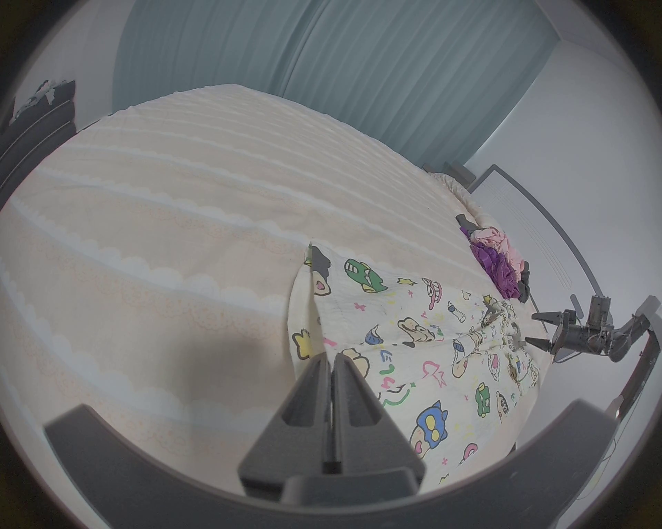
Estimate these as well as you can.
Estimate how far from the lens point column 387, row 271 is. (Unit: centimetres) 20 cm
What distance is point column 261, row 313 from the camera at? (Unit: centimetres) 12 cm
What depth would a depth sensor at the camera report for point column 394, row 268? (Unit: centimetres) 22 cm
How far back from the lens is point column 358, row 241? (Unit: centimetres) 22 cm
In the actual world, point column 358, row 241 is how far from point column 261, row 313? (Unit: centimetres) 14 cm
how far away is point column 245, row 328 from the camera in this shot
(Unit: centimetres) 11 cm
